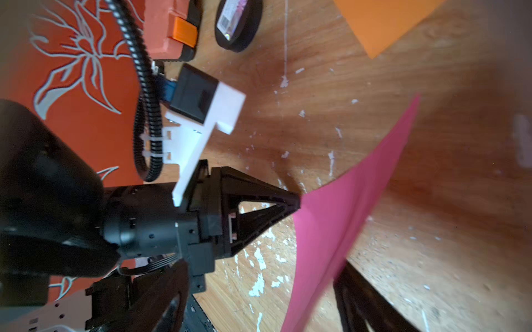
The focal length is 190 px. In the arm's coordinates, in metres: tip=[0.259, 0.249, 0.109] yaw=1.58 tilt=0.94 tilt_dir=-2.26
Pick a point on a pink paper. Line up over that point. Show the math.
Pink paper: at (337, 206)
Spot straight below the gripper: (340, 233)
Gap right in the picture ≈ -0.003 m
Gap up in the picture ≈ 0.021 m
Picture right, in the arm's axes = (cos(yaw), sin(yaw)) = (cos(1.58), sin(1.58)) = (-0.009, 1.000)
Picture up, in the arm's axes = (-sin(yaw), cos(yaw)) = (-1.000, -0.009)
Move = gap right · picture right + gap up · picture up = -0.003 · (-0.009, 1.000) + 0.021 · (-1.000, -0.009) = (-0.021, -0.003) m
Goal = tip + move = (0.259, 0.249) + (-0.021, -0.003) = (0.238, 0.246) m
Length of the move = √((-0.021)² + (-0.003)²) = 0.021 m
Lined up before moving (within 0.02 m)? 0.021 ≥ 0.02, so no
